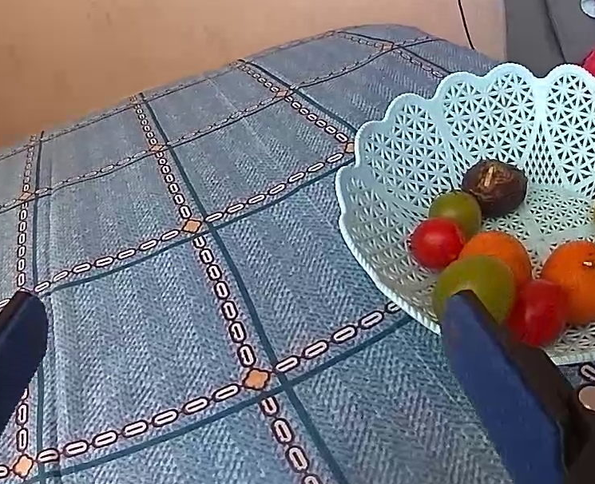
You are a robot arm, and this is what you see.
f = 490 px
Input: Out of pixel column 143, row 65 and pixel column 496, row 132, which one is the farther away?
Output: pixel column 143, row 65
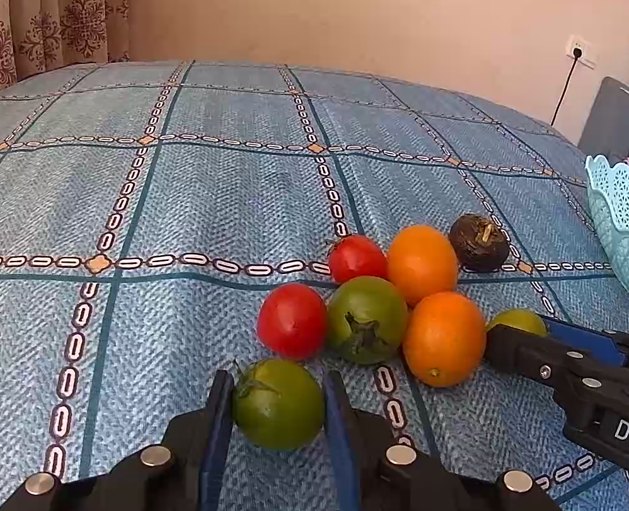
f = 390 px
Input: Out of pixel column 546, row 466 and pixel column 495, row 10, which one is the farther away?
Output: pixel column 495, row 10
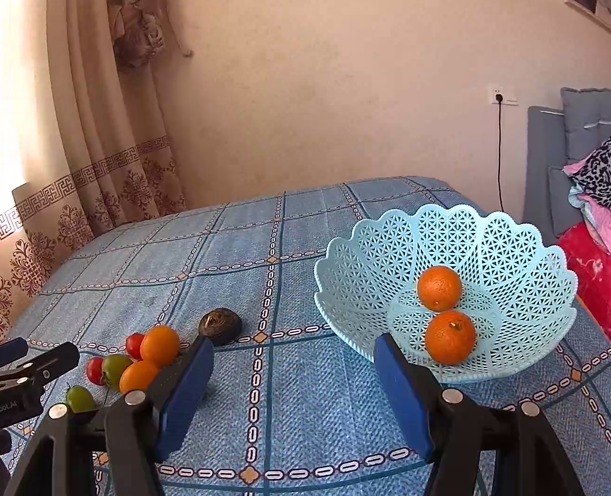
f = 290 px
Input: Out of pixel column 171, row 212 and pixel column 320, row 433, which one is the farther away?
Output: pixel column 171, row 212
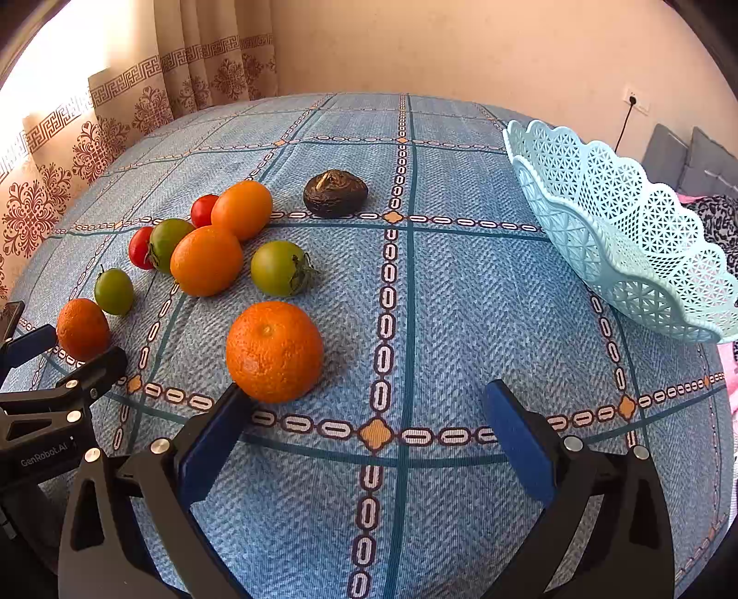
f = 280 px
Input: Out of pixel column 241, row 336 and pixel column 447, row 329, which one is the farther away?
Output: pixel column 447, row 329
